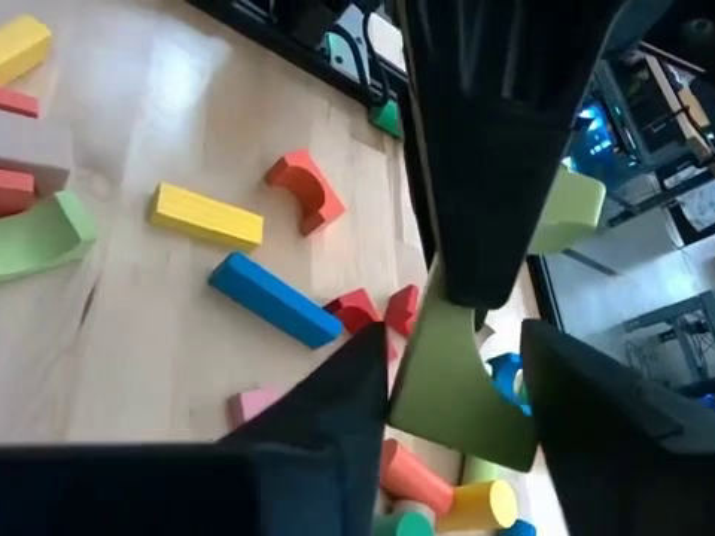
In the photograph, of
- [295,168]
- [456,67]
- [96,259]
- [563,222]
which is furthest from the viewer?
[295,168]

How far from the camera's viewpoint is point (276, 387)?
0.327 meters

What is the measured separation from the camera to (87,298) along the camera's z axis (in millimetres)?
279

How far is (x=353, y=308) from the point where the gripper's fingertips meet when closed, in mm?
258

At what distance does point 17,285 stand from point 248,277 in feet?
0.382

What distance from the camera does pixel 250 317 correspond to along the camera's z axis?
0.338m

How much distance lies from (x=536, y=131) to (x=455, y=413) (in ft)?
0.188

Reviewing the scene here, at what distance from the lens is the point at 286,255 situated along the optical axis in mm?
379

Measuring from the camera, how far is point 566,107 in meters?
0.087

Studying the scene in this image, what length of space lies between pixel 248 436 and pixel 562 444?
0.173ft

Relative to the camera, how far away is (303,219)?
40.4 centimetres

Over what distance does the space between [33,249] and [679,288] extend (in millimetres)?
4537

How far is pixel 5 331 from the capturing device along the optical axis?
0.820 ft

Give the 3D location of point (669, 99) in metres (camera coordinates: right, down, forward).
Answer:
(1.687, -0.916, 2.463)

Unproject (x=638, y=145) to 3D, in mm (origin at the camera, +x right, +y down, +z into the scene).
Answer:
(1565, -686, 2561)

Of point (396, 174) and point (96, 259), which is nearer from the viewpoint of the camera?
point (96, 259)

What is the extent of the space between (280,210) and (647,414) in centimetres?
35.4

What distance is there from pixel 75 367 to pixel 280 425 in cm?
24.1

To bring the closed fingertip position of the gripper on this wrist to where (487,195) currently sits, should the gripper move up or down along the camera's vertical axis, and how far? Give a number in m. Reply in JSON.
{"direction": "up", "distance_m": 0.032}

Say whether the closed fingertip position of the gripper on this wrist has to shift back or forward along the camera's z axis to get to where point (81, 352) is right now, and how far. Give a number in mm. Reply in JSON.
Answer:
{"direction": "forward", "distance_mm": 159}

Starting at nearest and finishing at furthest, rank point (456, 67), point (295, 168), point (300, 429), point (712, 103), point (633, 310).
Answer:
point (300, 429), point (456, 67), point (295, 168), point (712, 103), point (633, 310)

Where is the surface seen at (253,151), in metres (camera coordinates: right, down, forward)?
(-0.083, -0.095, 0.403)

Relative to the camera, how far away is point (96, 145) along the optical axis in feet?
1.047

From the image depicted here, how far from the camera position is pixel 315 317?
0.334 m

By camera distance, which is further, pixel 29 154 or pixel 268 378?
pixel 268 378

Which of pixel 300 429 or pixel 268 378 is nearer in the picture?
pixel 300 429

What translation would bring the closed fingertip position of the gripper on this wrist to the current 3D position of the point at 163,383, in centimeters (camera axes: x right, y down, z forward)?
(-13.0, 4.7, 17.7)
